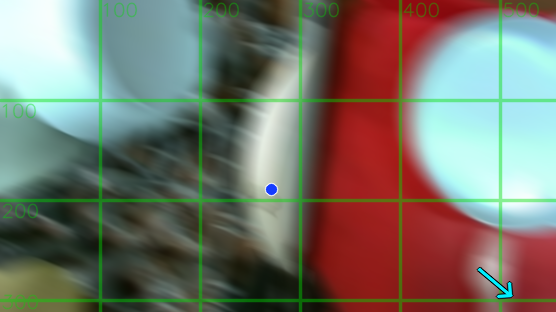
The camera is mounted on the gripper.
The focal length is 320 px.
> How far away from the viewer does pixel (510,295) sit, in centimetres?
26.3 cm
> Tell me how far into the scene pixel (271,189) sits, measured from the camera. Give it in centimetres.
8.5 cm
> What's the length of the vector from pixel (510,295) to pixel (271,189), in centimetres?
28.7 cm
